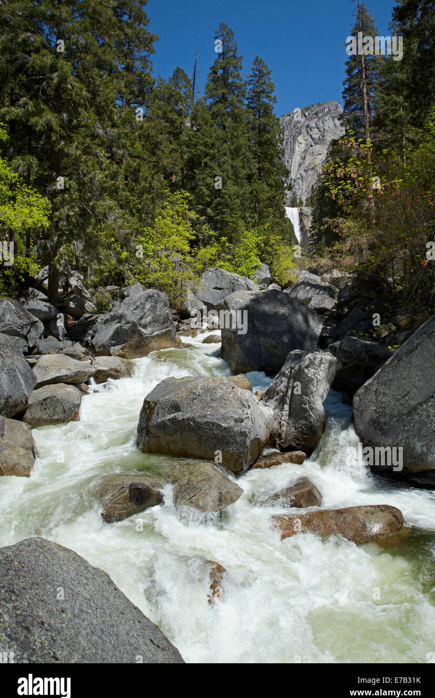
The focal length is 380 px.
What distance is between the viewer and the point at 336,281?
90.9 feet

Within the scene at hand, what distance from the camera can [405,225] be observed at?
27.9ft

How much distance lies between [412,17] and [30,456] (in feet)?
59.0

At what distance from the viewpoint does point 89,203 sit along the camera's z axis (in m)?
16.0

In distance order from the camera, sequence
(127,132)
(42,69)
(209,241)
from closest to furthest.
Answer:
(42,69) → (127,132) → (209,241)

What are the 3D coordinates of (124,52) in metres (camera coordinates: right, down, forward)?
(-6.18, -19.70, 25.28)

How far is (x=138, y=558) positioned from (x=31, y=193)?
14.1 meters

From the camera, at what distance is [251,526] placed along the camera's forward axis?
6.36 m

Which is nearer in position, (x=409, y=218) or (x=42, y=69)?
(x=409, y=218)

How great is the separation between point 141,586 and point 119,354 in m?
11.3

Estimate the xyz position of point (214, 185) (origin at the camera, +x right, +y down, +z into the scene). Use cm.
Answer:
(-21, -1202, 2802)

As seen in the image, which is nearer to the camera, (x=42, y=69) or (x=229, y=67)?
(x=42, y=69)

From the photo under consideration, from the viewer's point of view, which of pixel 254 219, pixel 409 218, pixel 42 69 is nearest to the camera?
pixel 409 218

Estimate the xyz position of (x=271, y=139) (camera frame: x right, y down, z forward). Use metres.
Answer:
(5.17, -20.13, 36.49)

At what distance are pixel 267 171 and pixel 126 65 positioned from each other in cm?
1641

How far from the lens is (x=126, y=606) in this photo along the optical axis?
369 cm

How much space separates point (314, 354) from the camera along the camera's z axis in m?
9.57

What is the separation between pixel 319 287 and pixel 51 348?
12.6 metres

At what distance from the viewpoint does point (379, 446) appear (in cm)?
811

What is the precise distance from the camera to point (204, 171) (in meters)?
28.0

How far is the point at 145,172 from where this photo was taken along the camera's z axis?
933 inches

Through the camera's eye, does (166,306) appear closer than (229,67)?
Yes

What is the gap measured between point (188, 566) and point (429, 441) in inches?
201
